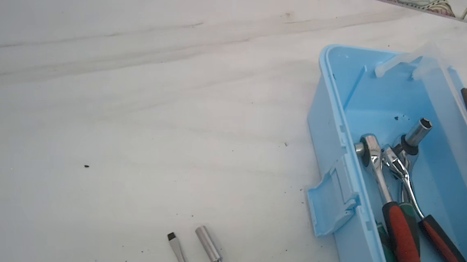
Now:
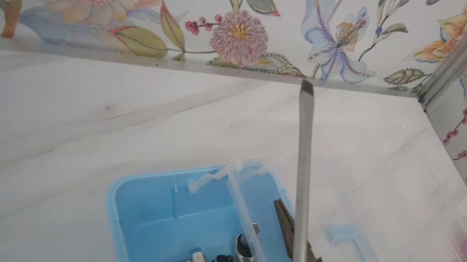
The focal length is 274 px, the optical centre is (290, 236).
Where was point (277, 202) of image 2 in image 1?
[465, 90]
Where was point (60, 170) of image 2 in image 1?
[255, 56]
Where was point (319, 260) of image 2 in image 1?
out of view
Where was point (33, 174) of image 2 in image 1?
[236, 55]
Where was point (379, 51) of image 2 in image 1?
out of view
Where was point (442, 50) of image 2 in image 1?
out of view
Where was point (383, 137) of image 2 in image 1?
out of view
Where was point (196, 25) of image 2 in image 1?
out of view
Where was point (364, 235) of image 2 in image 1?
out of view
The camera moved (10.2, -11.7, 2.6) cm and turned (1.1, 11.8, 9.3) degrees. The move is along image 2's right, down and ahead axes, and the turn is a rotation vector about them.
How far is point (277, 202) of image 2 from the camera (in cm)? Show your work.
Match in image 1: (465, 90)
Lens distortion: small, but non-square pixels can throw off triangulation
Estimated depth ≈ 26.7 cm
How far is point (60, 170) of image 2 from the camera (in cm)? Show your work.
Match in image 1: (255, 56)
Lens distortion: small, but non-square pixels can throw off triangulation
Estimated depth ≈ 28.8 cm
